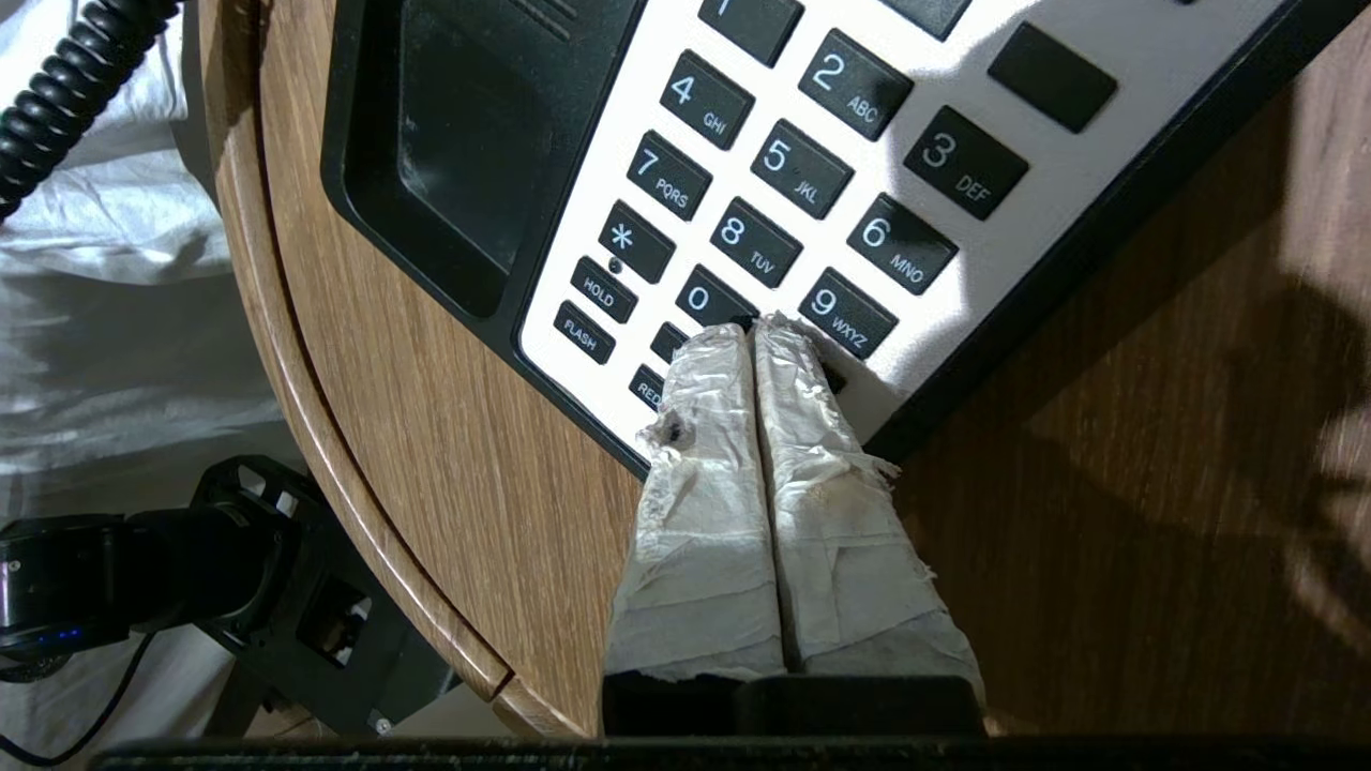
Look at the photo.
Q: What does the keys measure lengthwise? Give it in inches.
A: 0.6 in.
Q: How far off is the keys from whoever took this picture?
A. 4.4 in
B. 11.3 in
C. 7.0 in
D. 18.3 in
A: A
